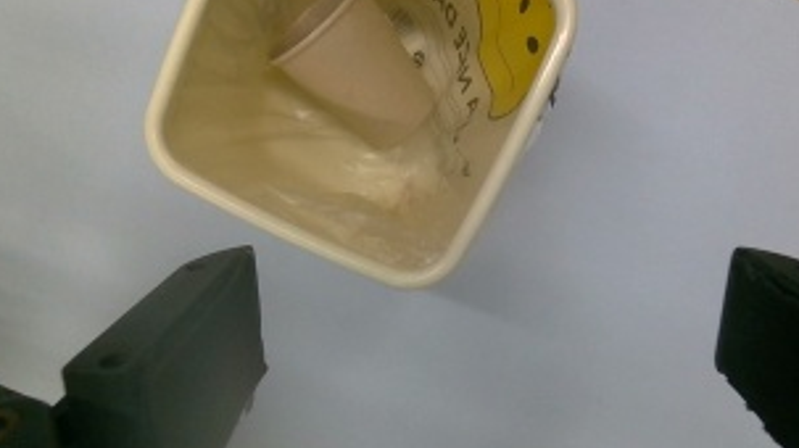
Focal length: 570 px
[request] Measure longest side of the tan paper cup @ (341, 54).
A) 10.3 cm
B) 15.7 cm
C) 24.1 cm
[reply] A
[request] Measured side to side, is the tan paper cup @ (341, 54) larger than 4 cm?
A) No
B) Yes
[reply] B
